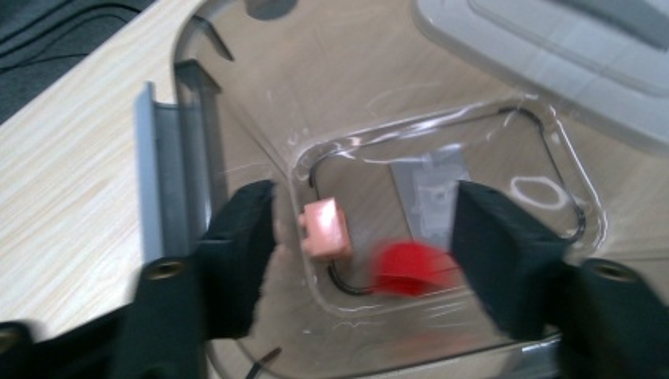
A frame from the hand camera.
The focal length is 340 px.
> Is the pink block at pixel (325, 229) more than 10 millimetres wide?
yep
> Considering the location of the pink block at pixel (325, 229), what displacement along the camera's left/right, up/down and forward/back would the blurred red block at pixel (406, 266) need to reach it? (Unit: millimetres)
51 left / 25 up / 13 back
